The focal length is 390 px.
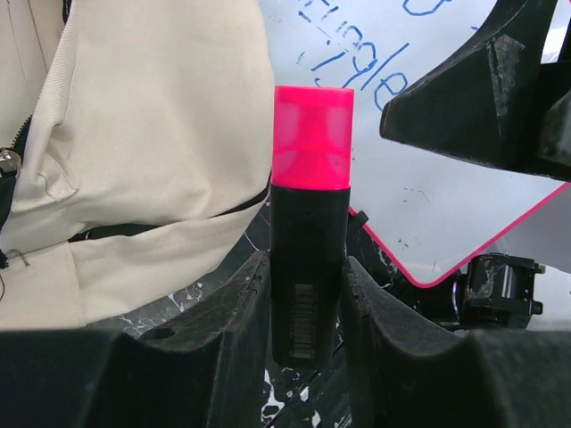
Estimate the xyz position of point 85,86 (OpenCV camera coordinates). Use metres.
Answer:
(-0.130, -0.083, 0.259)

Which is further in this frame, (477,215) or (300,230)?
(477,215)

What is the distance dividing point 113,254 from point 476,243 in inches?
14.60

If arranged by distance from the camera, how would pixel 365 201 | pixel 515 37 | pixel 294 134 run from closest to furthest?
1. pixel 294 134
2. pixel 515 37
3. pixel 365 201

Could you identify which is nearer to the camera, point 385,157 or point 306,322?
point 306,322

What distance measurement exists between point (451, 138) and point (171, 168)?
0.643ft

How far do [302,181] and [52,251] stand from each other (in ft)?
0.621

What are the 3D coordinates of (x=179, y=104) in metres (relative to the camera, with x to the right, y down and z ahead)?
(-0.075, -0.079, 0.283)

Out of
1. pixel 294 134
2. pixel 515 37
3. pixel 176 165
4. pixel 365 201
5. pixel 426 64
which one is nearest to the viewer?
pixel 294 134

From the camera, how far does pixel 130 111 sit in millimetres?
273

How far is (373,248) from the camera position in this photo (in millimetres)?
457

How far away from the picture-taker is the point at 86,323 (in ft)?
0.835

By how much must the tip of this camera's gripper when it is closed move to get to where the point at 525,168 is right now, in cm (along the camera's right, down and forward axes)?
(9.9, -3.9, 1.6)

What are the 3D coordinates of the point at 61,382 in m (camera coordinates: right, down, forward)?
(-0.018, 0.014, 0.032)

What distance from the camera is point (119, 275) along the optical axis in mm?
269

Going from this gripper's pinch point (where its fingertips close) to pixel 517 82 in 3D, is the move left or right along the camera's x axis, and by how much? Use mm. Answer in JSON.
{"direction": "right", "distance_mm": 86}

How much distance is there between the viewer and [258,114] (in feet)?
0.969

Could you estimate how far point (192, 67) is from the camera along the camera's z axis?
0.287 m

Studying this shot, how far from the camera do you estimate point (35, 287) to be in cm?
23.7

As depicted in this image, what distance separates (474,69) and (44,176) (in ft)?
0.702

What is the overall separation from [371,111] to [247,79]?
14.2 cm

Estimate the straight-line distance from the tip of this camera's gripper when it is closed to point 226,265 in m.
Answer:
0.220

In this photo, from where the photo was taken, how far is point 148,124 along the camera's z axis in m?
0.276

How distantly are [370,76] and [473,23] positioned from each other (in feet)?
0.359

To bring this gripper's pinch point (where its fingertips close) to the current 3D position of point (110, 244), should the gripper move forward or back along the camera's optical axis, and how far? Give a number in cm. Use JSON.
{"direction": "forward", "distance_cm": 10.9}

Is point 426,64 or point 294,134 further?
point 426,64

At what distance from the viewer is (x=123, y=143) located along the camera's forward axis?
26.5 cm
